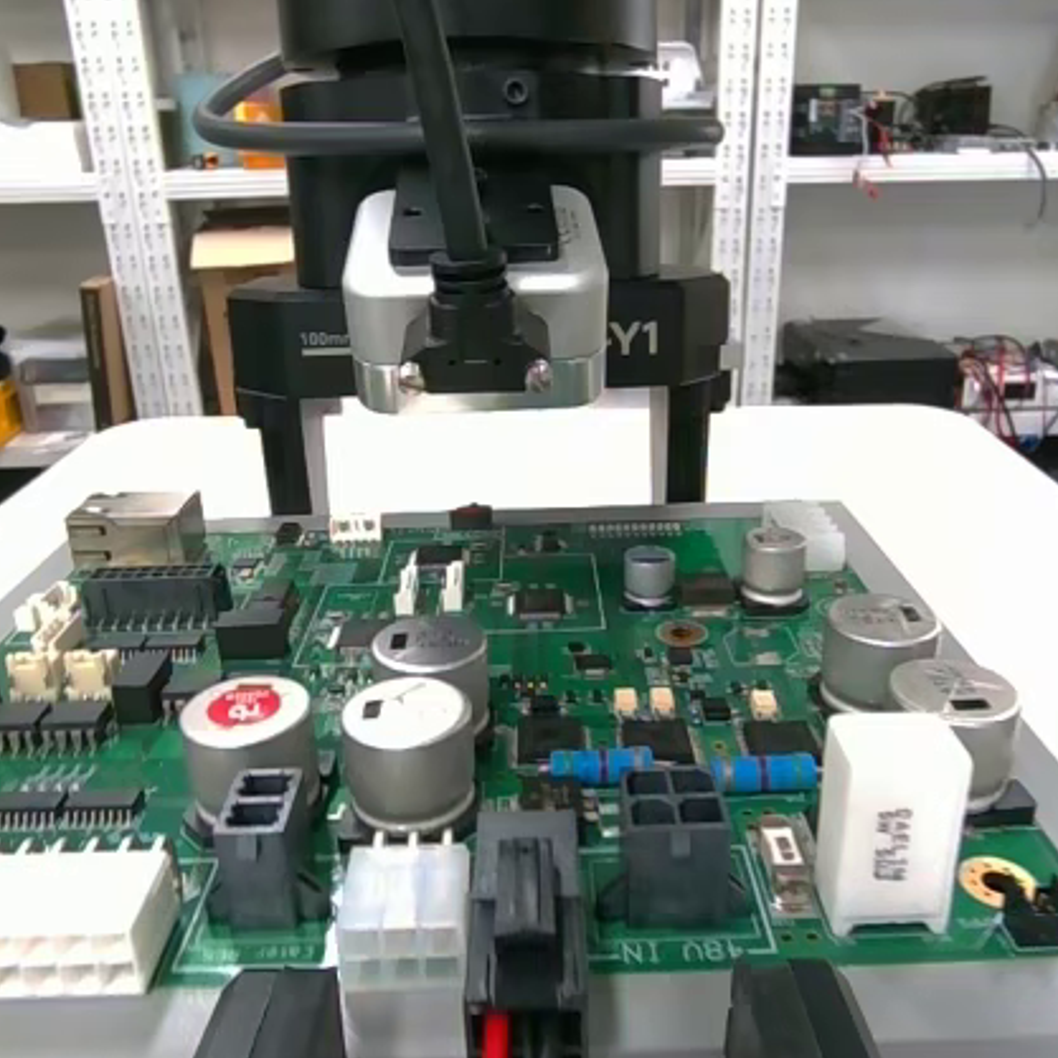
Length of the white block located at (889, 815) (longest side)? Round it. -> 3 centimeters.
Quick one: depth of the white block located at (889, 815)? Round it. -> 12 centimeters.
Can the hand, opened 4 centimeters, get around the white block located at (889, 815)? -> Yes.
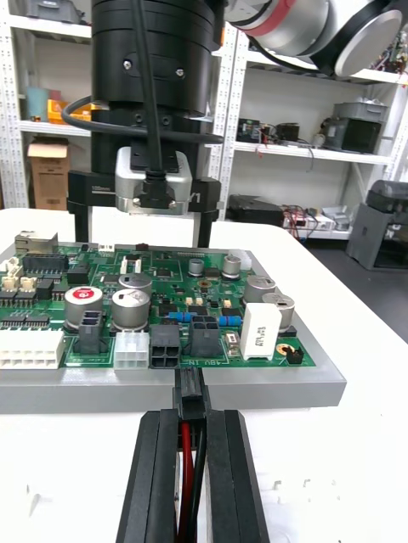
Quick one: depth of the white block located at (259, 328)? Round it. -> 15 centimeters.
